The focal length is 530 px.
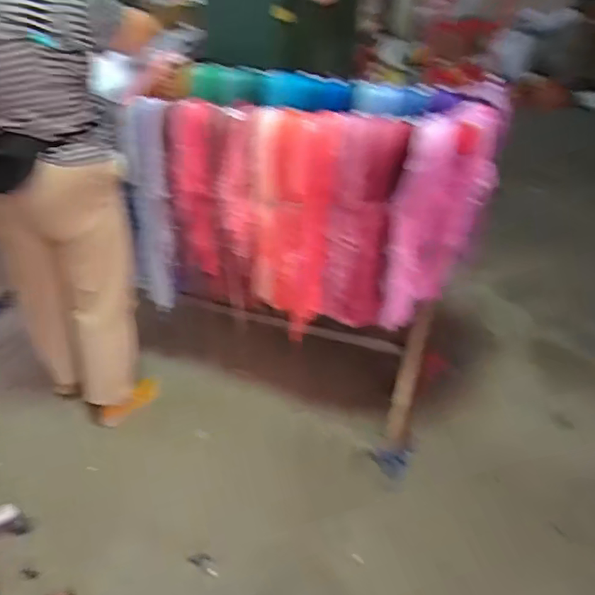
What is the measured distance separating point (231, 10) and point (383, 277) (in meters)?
1.31

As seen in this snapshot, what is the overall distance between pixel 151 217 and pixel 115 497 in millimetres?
811

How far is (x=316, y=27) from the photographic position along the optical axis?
77.25 inches

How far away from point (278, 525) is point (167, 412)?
491mm

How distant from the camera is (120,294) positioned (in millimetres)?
1503

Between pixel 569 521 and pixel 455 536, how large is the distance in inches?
12.00

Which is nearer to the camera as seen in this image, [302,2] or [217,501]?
[217,501]

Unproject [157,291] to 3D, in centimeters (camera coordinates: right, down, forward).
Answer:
(-47.2, -2.0, 178.1)

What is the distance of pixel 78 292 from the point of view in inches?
57.97

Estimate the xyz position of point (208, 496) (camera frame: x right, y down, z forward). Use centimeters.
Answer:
(-25.4, 56.7, 150.6)

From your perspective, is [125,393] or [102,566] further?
[125,393]

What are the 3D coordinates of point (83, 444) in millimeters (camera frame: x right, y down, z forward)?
(-658, 453, 1626)

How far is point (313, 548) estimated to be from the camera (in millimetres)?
1377

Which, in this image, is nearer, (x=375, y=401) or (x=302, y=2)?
(x=375, y=401)

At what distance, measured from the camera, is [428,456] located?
151.4 cm

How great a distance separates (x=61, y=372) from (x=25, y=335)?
0.20 metres

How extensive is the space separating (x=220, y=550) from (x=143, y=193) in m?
0.99

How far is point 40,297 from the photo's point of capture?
61.93 inches

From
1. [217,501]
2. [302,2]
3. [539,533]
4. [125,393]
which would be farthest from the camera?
[302,2]

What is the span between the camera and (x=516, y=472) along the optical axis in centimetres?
135.6

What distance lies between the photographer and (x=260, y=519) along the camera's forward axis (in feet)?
4.72

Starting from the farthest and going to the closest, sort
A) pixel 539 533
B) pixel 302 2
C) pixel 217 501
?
pixel 302 2, pixel 217 501, pixel 539 533

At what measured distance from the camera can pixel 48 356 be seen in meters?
1.68
